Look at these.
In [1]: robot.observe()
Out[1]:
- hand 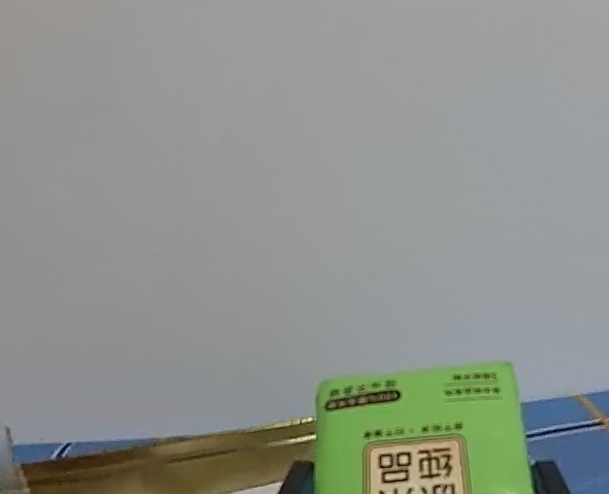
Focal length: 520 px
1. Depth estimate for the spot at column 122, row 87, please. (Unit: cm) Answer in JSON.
{"result_cm": 28.8}
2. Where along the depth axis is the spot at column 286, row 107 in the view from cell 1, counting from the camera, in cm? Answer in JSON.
{"result_cm": 29.5}
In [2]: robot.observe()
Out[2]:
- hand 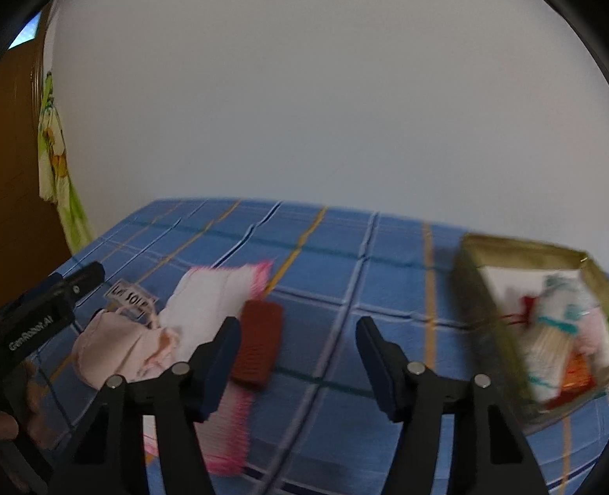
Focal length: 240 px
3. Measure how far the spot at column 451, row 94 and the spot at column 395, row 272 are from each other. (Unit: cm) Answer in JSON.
{"result_cm": 23.2}
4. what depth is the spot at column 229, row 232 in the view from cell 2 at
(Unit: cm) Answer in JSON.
{"result_cm": 31.9}
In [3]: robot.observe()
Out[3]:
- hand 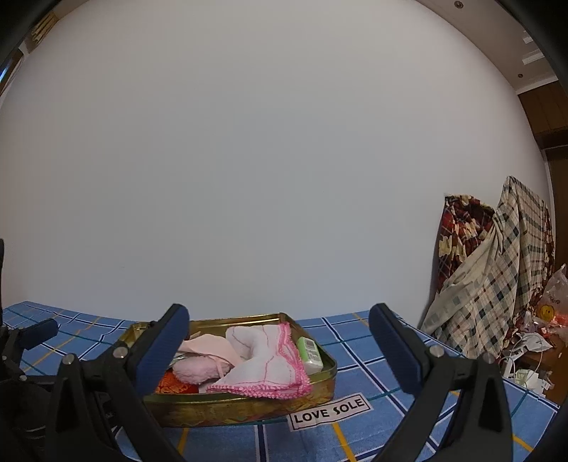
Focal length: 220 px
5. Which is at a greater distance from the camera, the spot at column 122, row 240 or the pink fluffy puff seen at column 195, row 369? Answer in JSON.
{"result": "spot at column 122, row 240"}
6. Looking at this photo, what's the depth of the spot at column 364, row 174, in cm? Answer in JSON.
{"result_cm": 45.2}
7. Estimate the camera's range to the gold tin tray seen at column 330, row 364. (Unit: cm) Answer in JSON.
{"result_cm": 21.4}
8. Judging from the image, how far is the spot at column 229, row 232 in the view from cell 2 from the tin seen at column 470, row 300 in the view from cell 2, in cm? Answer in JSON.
{"result_cm": 29.9}
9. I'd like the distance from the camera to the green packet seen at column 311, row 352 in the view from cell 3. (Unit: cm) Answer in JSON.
{"result_cm": 22.5}
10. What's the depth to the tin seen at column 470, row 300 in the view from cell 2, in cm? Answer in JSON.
{"result_cm": 17.9}
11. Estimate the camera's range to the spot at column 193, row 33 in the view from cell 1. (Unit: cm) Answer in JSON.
{"result_cm": 28.2}
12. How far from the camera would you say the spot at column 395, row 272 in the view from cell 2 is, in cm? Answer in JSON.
{"result_cm": 23.3}
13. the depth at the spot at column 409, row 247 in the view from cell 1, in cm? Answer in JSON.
{"result_cm": 31.7}
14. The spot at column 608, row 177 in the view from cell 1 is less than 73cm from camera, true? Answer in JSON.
{"result": true}
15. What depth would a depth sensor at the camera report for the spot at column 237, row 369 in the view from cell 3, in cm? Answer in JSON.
{"result_cm": 18.5}
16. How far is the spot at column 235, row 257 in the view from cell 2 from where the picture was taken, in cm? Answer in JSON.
{"result_cm": 27.2}
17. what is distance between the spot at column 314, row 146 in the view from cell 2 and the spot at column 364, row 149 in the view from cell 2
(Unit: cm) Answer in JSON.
{"result_cm": 7.0}
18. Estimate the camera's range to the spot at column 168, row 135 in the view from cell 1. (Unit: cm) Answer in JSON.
{"result_cm": 29.7}
